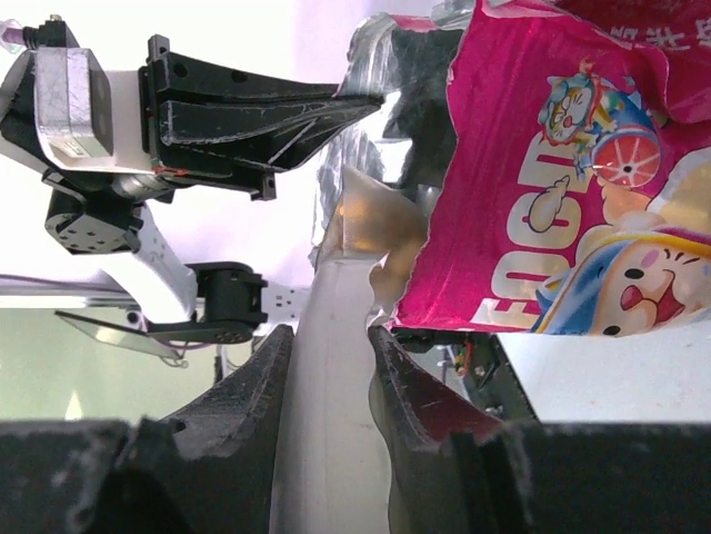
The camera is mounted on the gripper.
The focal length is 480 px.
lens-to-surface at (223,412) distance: 76mm
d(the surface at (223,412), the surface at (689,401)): 448mm
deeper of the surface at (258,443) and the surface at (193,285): the surface at (193,285)
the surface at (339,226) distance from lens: 175mm
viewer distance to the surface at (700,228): 173mm
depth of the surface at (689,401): 401mm
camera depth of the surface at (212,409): 77mm
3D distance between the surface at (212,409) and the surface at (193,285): 522mm
